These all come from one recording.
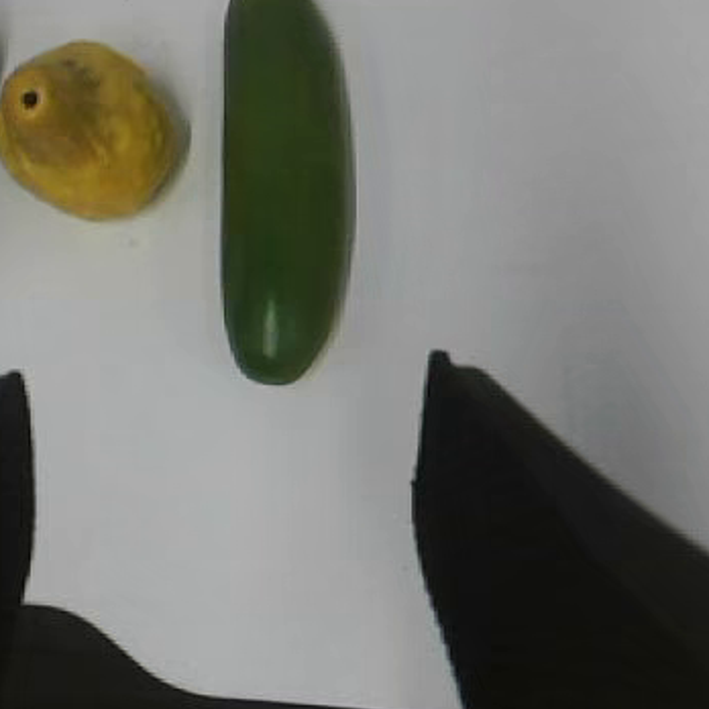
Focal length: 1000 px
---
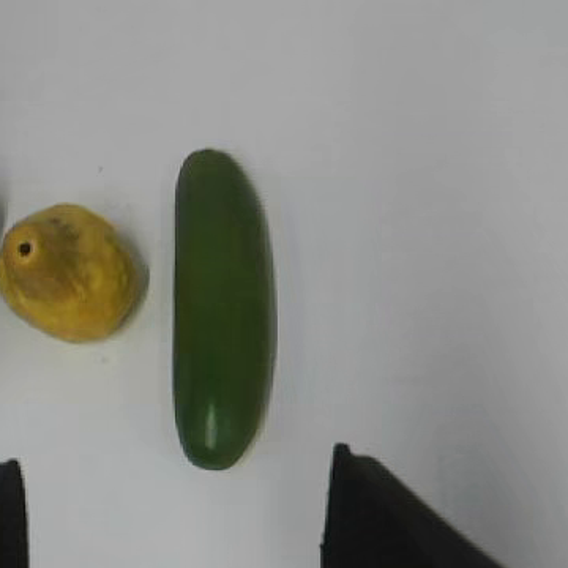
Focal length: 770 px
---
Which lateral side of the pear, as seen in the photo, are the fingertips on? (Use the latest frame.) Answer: right
